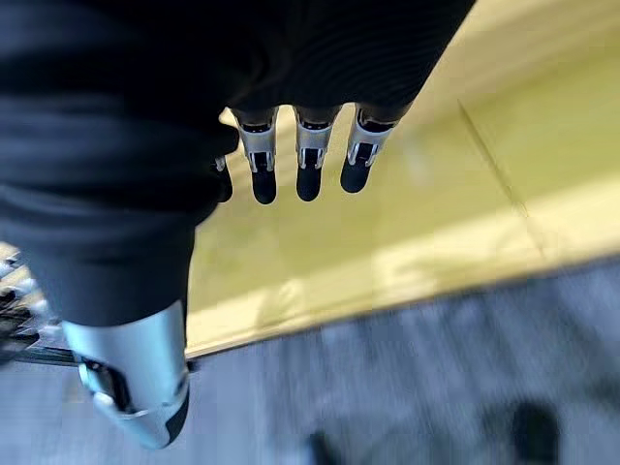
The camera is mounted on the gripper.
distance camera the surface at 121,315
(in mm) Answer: 67 millimeters
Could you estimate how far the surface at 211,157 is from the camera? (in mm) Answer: 62 millimeters
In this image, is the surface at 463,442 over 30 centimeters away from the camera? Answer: Yes
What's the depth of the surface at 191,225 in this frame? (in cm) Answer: 6.6 centimeters
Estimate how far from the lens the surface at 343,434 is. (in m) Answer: 0.590 meters
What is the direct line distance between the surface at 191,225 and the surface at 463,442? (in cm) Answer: 62.4 centimeters
